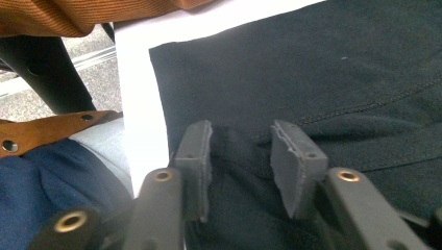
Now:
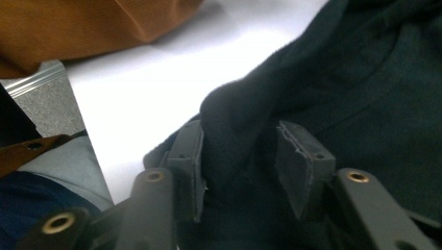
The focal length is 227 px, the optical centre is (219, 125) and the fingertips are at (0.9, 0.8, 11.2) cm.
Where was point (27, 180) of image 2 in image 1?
[74, 149]
